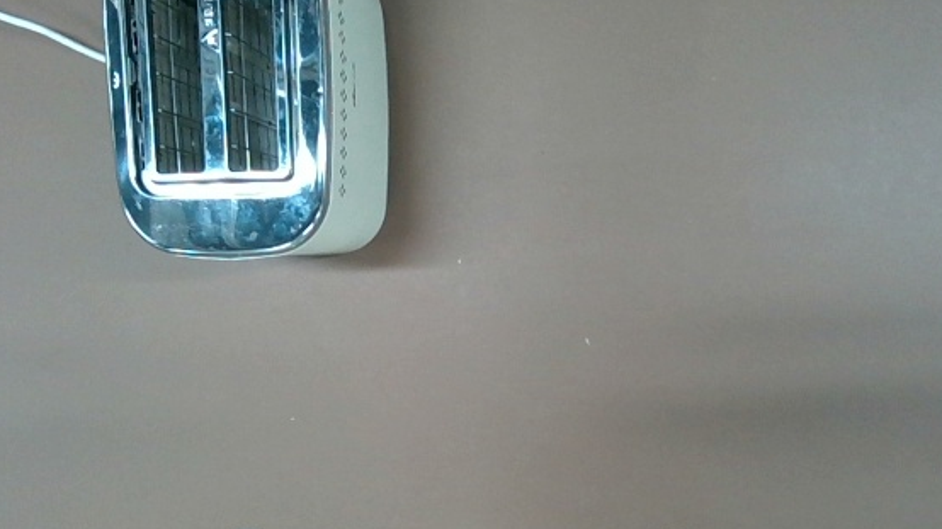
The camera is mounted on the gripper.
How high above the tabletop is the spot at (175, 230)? 0.172 metres
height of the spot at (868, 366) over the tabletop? 0.000 metres
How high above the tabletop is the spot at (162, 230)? 0.172 metres
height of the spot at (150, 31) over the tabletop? 0.165 metres
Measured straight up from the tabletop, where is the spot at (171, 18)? 0.146 metres
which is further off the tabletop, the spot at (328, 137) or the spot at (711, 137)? The spot at (328, 137)
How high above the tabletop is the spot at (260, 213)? 0.172 metres
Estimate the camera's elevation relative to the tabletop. 0.612 metres
